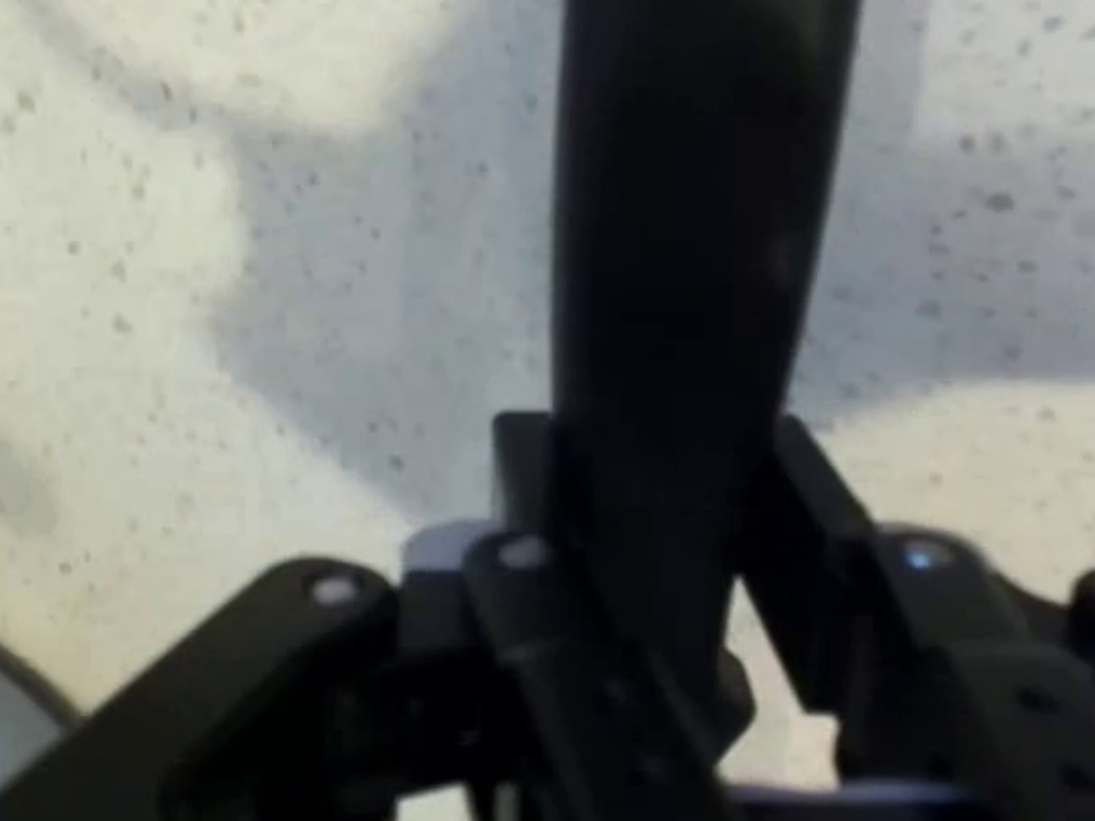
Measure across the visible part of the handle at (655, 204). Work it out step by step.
Real size: about 2.8 cm
Edges: (555, 191), (822, 227)
Size in the image = sqrt((822 - 555)^2 + (227 - 191)^2) = 269 px
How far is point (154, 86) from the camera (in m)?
0.219
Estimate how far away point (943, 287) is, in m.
0.199
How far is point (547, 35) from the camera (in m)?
0.191
